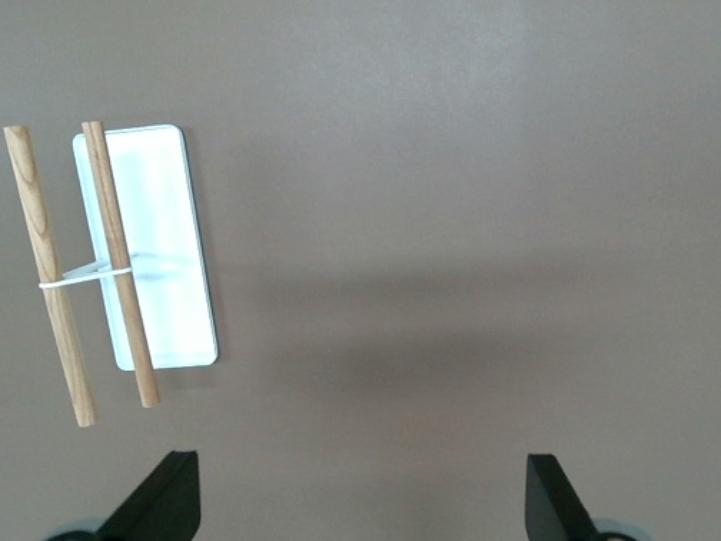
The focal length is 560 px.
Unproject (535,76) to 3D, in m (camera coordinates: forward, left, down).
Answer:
(0.492, -0.161, -0.178)

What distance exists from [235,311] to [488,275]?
258 millimetres

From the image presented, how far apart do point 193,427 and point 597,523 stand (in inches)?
17.57

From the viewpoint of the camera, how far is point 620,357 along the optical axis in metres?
0.541

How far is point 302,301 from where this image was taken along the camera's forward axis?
1.854 feet

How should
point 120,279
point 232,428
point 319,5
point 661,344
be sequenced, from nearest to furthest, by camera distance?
point 120,279 → point 319,5 → point 661,344 → point 232,428

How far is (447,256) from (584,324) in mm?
153

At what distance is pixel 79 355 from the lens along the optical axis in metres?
0.468

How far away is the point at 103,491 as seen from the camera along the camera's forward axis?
0.643 m

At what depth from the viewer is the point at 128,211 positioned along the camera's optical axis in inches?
22.09

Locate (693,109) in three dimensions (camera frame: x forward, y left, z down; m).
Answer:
(0.482, -0.305, -0.148)

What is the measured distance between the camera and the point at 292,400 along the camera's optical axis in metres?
0.591

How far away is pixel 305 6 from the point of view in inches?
19.74

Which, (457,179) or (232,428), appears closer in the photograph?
(457,179)

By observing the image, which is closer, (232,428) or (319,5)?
(319,5)

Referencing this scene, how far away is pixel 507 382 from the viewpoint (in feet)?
1.839

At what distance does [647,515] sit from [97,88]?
0.709m
